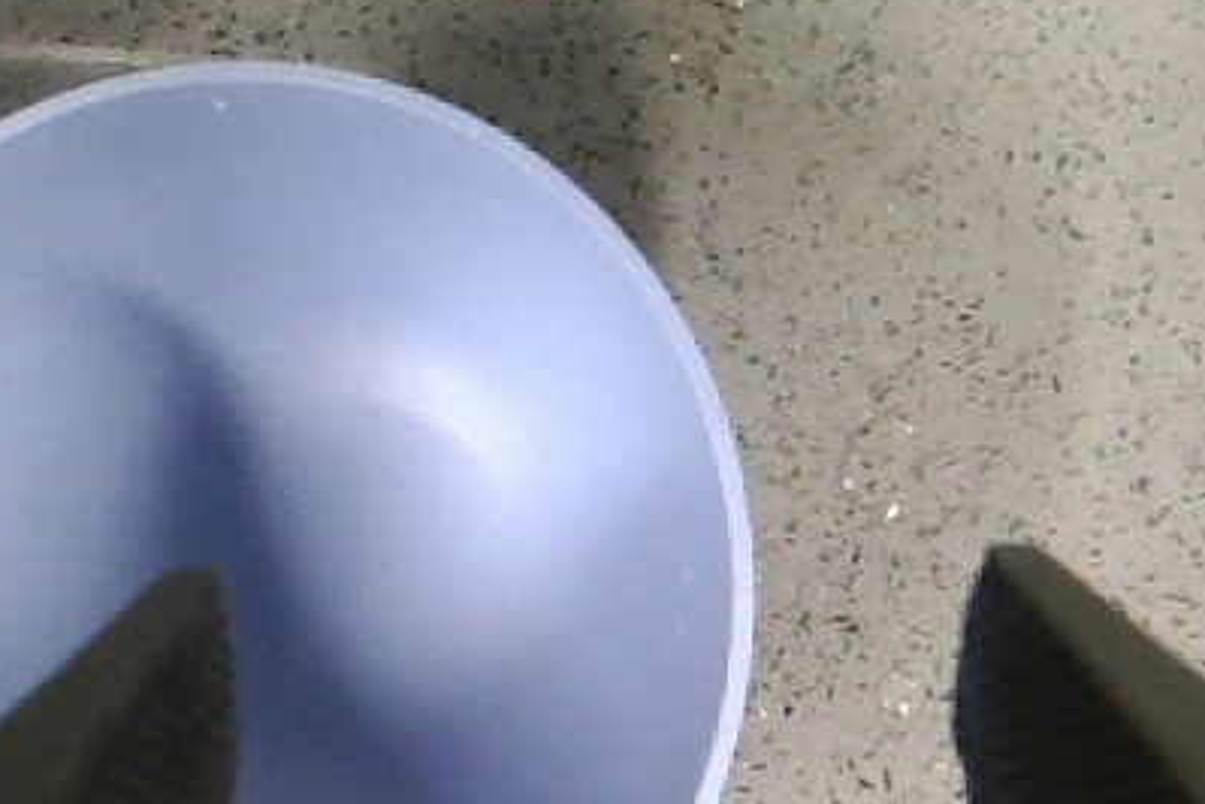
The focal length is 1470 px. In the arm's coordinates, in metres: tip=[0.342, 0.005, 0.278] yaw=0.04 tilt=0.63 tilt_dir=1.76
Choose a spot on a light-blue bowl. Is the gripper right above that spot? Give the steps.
Light-blue bowl: pixel (273, 324)
Where the gripper would land: (684, 662)
Offset right in the image ≈ -0.071 m
Offset up in the image ≈ 0.058 m
Image right, in the arm's axes = (cos(yaw), sin(yaw)) = (cos(0.04), sin(0.04)) = (0.999, 0.040)
Image up, in the arm's axes = (-sin(yaw), cos(yaw)) = (-0.040, 0.999)
Move = offset right × image right + offset up × image up = -0.071 × (0.999, 0.040) + 0.058 × (-0.040, 0.999) = (-0.073, 0.055) m
Target = tip + move = (0.342, 0.005) + (-0.073, 0.055) = (0.269, 0.060) m
Length of the move = √((-0.073)² + 0.055²) = 0.091 m
Lined up (within 0.02 m)? 0.091 ≥ 0.02, so no
